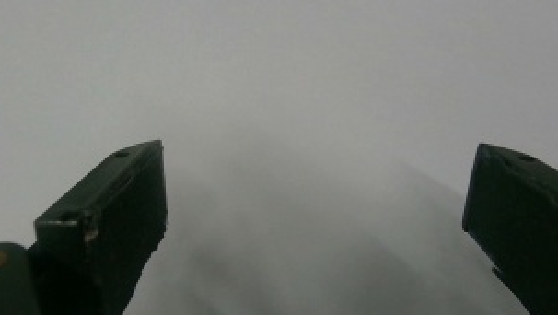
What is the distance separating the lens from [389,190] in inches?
5.84

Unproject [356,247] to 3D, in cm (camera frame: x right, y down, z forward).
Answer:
(2.6, 3.0, 13.5)

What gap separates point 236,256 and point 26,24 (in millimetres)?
144

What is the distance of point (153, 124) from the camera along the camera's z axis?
0.511ft

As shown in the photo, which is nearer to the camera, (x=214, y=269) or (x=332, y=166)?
(x=214, y=269)

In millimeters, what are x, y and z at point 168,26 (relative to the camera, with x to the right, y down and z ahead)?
(-52, -62, 188)

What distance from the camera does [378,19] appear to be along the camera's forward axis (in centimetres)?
20.4

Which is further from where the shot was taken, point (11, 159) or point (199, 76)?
point (199, 76)

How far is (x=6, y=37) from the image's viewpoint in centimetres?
17.2

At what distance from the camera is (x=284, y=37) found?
0.626ft

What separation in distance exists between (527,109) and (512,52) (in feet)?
0.12

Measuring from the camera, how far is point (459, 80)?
18.2 centimetres

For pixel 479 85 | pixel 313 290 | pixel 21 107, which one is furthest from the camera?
pixel 479 85

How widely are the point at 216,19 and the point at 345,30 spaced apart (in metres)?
0.06

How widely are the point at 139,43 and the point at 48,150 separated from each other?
6.4 centimetres

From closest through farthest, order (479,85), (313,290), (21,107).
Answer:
(313,290), (21,107), (479,85)

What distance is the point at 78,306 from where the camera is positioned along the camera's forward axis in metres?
0.07

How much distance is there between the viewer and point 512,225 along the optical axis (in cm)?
8.6

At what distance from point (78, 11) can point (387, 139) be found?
0.15 m

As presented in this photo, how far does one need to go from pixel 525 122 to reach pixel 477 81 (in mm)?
27

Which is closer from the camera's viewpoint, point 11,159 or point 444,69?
point 11,159

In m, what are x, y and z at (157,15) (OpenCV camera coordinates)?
(-0.059, -0.068, 0.190)

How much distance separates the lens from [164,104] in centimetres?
16.2
